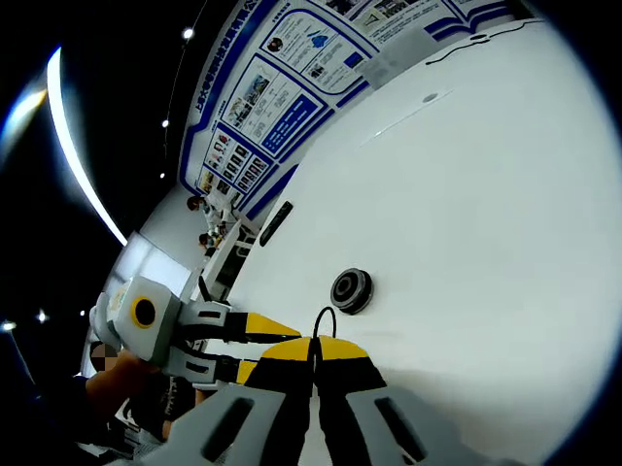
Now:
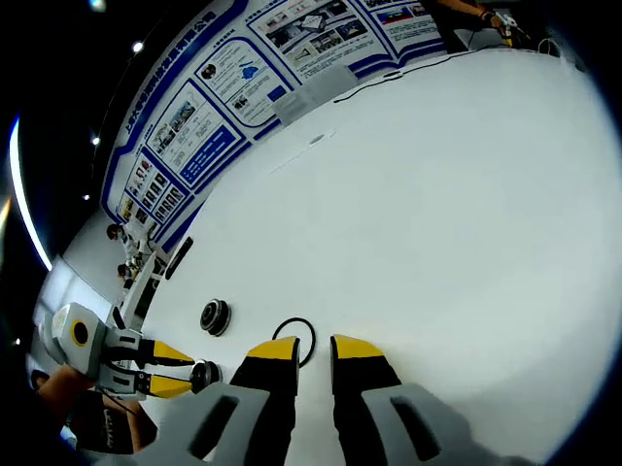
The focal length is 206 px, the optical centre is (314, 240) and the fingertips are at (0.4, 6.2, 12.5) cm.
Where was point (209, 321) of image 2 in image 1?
[347, 297]
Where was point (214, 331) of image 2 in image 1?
[351, 309]
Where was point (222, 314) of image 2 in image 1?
[365, 288]
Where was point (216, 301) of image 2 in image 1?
[356, 271]
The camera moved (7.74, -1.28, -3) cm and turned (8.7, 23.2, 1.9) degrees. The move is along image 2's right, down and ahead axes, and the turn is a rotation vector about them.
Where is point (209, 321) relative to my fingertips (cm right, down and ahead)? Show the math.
Same point in image 1: (347, 297)
Lens distortion: too large to triangulate
Depth by eye: about 19.6 cm
Right of the camera: about -11.8 cm
Down from the camera: about 9.1 cm
From the fingertips = (right, down, depth) - fingertips = (-11.8, 9.1, 19.6) - (0.4, 6.2, 12.5) = (-12.2, 2.9, 7.1) cm
If I closed now, would that point be between the fingertips? no
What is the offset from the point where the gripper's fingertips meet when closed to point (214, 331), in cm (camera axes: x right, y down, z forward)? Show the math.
Same point in image 1: (351, 309)
Lens distortion: too large to triangulate
Depth by eye: about 19.6 cm
Right of the camera: about -11.3 cm
Down from the camera: about 10.2 cm
From the fingertips = (right, down, depth) - fingertips = (-11.3, 10.2, 19.6) - (0.4, 6.2, 12.5) = (-11.7, 4.0, 7.1) cm
If I closed now, would that point be between the fingertips? no
